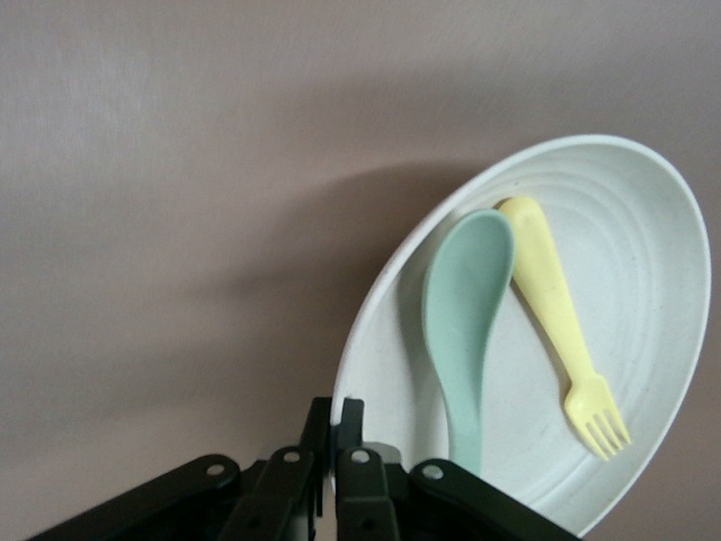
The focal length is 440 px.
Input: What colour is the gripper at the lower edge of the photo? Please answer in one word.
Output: Black
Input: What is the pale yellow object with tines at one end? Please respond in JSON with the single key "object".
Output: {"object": "fork"}
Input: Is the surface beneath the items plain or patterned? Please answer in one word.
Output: Plain
Input: The plate located at (x=632, y=281) — depth? [millimeters]
Output: 210 millimetres
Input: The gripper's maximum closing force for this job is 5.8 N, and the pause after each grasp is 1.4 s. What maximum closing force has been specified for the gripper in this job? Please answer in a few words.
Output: 5.8 N
Input: What depth would a depth sensor at the camera report for the point at (x=668, y=114)? [millimeters]
Output: 229 millimetres
Input: Judging from the image, how far is the plate located at (x=632, y=281) from the point at (x=363, y=214)? [millimeters]
Output: 135 millimetres
